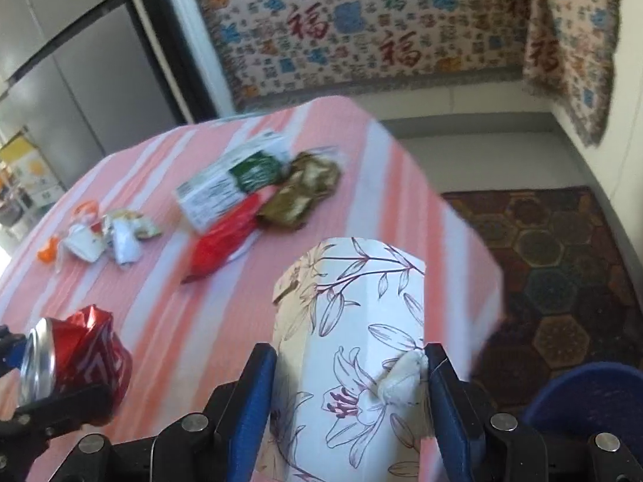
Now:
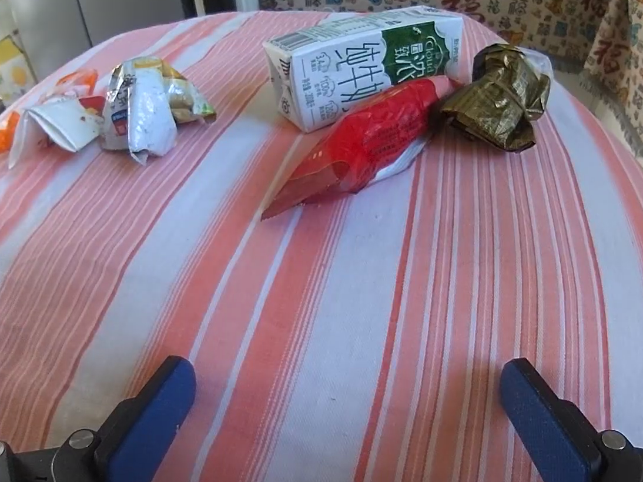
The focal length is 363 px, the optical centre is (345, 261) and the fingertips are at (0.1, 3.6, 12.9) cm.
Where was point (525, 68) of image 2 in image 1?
[314, 165]
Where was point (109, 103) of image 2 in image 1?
[105, 236]
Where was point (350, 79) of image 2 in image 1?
[218, 203]
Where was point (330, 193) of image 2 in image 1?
[200, 275]
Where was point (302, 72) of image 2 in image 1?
[189, 209]
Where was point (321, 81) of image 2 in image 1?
[201, 210]
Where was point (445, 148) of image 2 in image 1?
[271, 232]
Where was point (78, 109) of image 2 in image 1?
[90, 235]
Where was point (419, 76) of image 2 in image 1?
[265, 184]
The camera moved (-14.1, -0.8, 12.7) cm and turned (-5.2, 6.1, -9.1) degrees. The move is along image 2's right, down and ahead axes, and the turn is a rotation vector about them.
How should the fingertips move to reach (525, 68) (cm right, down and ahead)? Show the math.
In image 1: (314, 165)
Lens distortion: too large to triangulate
Depth ~ 16.2 cm
Right of the camera ~ 9.9 cm
Down from the camera ~ -10.7 cm
From the fingertips = (right, down, depth) - fingertips = (9.9, -10.7, 16.2) - (0.1, 3.6, 12.9) = (9.8, -14.3, 3.3) cm
Between the fingers? no
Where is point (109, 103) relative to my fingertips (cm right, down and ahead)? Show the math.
In image 1: (105, 236)
Lens distortion: too large to triangulate
Depth ~ 15.6 cm
Right of the camera ~ -13.2 cm
Down from the camera ~ -8.8 cm
From the fingertips = (right, down, depth) - fingertips = (-13.2, -8.8, 15.6) - (0.1, 3.6, 12.9) = (-13.3, -12.4, 2.7) cm
Between the fingers? no
